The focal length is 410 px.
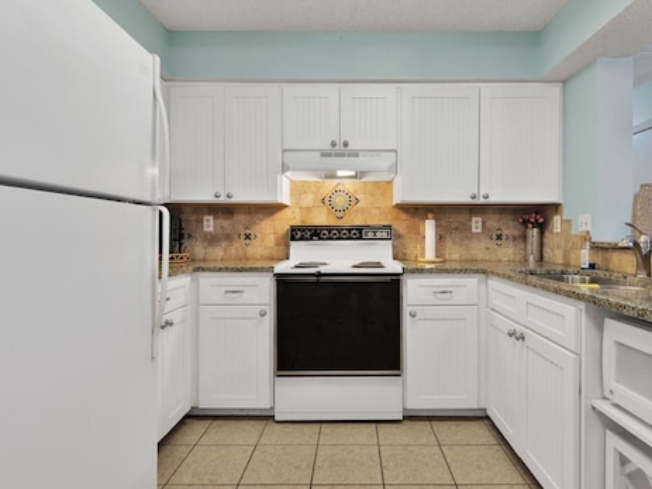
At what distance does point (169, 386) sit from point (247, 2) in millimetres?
2189

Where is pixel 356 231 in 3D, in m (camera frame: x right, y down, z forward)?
(0.23, -0.09, 2.95)

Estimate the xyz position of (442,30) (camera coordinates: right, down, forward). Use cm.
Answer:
(77, -140, 264)

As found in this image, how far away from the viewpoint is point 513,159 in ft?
8.85

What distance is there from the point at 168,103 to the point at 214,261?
1108mm

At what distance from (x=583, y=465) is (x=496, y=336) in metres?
0.91

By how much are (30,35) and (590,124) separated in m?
2.61

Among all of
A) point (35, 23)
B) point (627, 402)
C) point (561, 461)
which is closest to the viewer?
point (35, 23)

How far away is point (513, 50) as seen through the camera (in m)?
2.65

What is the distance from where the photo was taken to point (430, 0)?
232 centimetres

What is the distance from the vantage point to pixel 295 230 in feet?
9.73

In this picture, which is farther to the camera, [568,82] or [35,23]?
[568,82]

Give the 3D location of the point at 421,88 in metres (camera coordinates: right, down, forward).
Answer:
(0.65, -1.05, 2.72)

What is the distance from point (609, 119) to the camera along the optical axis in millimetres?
2249

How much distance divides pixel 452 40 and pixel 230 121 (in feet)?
5.17

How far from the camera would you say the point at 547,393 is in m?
1.62

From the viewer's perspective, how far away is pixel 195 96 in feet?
9.26

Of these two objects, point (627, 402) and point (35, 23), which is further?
point (627, 402)

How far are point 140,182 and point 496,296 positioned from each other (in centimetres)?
186

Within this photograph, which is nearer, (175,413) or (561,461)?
(561,461)

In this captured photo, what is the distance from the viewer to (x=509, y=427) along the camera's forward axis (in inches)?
79.9

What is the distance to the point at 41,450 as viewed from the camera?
0.87 metres

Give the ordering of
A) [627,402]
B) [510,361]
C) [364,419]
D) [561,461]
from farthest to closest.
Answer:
[364,419] → [510,361] → [561,461] → [627,402]
